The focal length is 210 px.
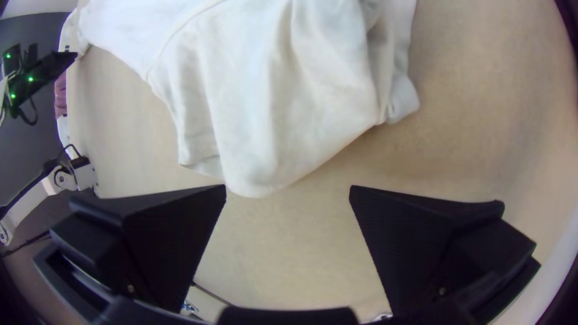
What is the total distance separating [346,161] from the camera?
0.444 feet

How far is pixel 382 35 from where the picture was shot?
0.100 metres

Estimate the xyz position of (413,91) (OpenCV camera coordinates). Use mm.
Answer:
(74, -28, 106)

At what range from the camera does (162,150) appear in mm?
192

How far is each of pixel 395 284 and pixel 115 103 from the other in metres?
0.344

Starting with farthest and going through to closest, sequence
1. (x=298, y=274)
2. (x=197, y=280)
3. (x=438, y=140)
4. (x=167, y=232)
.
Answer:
(x=197, y=280) → (x=298, y=274) → (x=438, y=140) → (x=167, y=232)

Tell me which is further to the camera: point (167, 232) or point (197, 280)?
point (197, 280)

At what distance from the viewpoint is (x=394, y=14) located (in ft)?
0.325

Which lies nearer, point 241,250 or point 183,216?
point 183,216

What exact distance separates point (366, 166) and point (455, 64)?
0.309 ft

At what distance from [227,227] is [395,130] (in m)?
0.174

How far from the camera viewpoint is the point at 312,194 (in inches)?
5.85

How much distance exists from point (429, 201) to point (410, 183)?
7.6 cm

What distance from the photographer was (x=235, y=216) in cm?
17.9

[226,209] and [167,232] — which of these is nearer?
[167,232]

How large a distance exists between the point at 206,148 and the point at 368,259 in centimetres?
16.8

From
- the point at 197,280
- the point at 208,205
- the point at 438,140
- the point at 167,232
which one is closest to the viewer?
the point at 167,232

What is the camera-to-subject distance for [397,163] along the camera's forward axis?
0.124 metres

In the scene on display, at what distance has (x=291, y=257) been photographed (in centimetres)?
17.1

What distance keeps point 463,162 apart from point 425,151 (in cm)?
3.5

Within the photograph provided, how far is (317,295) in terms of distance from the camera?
17.7cm

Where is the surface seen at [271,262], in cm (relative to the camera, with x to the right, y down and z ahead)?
(-1.8, 12.6, 18.1)

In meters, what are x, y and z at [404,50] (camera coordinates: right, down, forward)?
(0.071, -0.054, 0.105)
